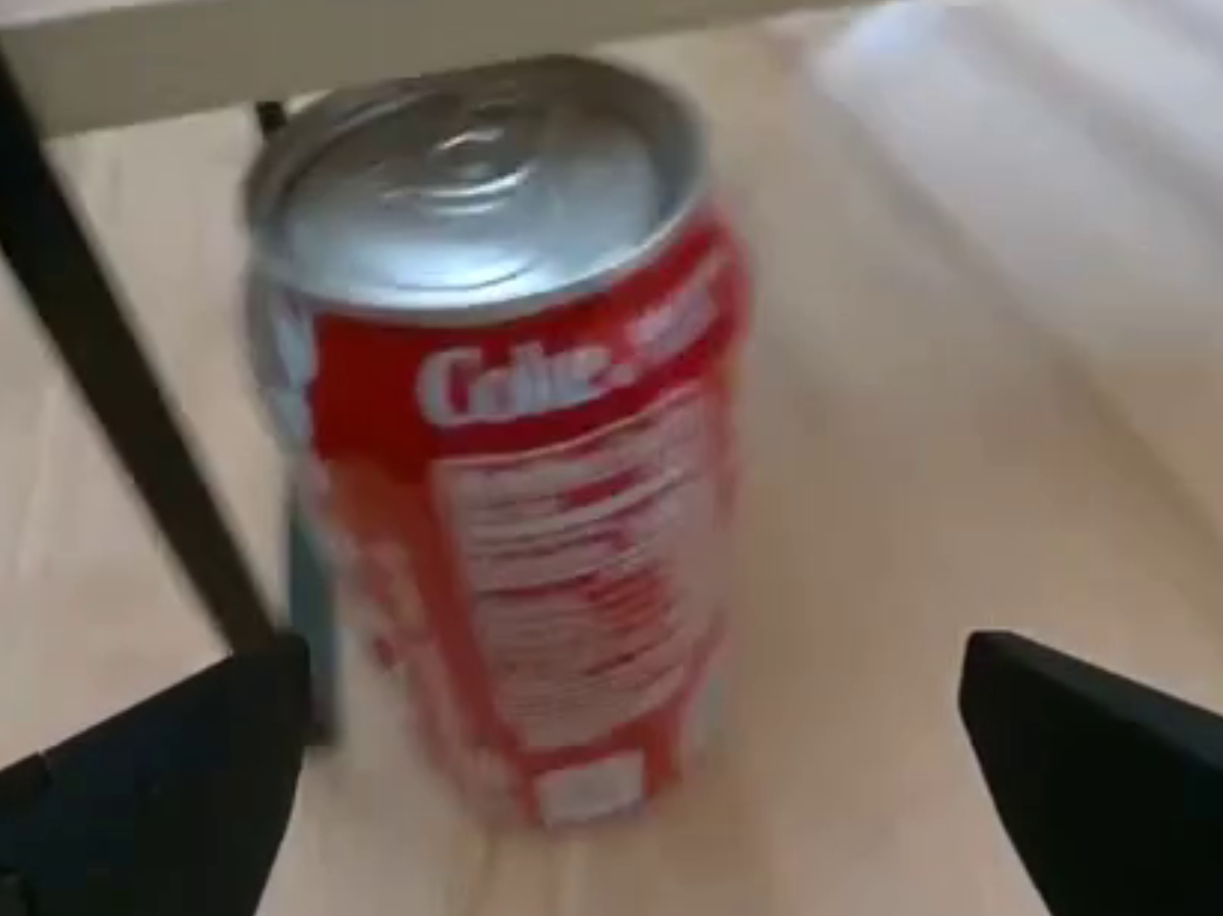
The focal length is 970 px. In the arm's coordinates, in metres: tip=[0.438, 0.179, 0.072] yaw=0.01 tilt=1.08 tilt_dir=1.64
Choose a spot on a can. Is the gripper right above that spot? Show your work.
Can: at (499, 281)
Going straight down, the gripper lands at: (663, 914)
Gap right in the image ~ -0.013 m
Gap up in the image ~ 0.025 m
Image right, in the arm's axes = (cos(yaw), sin(yaw)) = (cos(0.01), sin(0.01)) = (1.000, 0.010)
Image up, in the arm's axes = (-sin(yaw), cos(yaw)) = (-0.010, 1.000)
Move = gap right * image right + gap up * image up = -0.013 * (1.000, 0.010) + 0.025 * (-0.010, 1.000) = (-0.013, 0.025) m
New position = tip + move = (0.438, 0.179) + (-0.013, 0.025) = (0.425, 0.204) m
Length of the move = sqrt((-0.013)**2 + 0.025**2) = 0.028 m
Lined up (within 0.02 m)? 0.028 >= 0.02, so no
